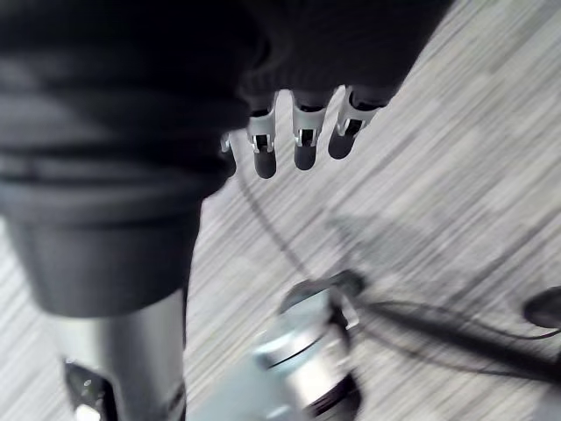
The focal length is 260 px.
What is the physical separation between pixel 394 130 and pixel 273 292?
410mm

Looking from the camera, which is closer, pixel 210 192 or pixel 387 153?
pixel 210 192

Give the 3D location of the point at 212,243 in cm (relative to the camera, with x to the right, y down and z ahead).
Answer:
(-13.8, 5.1, 60.4)

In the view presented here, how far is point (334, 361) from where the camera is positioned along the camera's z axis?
272 millimetres

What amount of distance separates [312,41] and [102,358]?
0.091m

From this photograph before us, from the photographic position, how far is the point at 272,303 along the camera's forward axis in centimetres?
57.7

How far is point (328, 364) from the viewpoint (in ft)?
0.889

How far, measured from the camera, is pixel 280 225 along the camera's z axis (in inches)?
22.30

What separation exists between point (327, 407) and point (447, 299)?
0.362 m

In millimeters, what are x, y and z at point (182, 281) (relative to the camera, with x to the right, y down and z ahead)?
(-23, 16, 69)

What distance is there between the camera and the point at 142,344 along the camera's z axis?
0.214 feet

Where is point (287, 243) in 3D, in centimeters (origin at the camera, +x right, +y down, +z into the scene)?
(3.0, 4.8, 56.6)

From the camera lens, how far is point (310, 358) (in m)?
0.272

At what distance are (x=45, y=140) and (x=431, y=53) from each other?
26.22 inches

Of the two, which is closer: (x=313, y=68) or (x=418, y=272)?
(x=313, y=68)

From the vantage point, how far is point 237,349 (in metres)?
0.593

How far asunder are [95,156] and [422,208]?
0.559 metres

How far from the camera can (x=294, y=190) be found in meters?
0.544

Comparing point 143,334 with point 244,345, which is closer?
point 143,334

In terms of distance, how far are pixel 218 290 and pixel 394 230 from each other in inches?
15.53

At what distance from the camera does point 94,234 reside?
0.050 m
